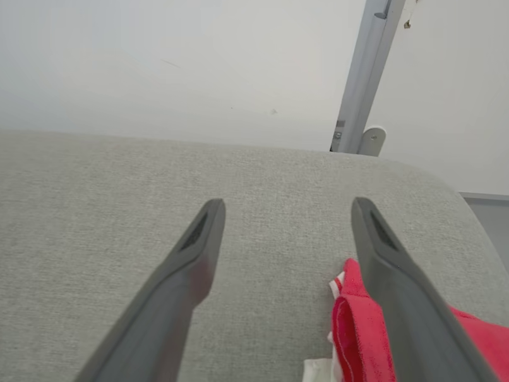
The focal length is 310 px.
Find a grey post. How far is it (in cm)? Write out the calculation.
Location: (376, 40)
Endpoints: (358, 33), (392, 42)
Size in the image = sqrt((392 - 358)^2 + (42 - 33)^2) = 35 px
Real size ≈ 5.0 cm
Distance from the camera = focal length * real size / size in the image = 310 * 5.0 / 35 = 44.3 cm
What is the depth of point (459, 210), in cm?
32.8
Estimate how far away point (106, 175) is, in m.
0.315
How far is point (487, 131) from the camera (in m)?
0.573
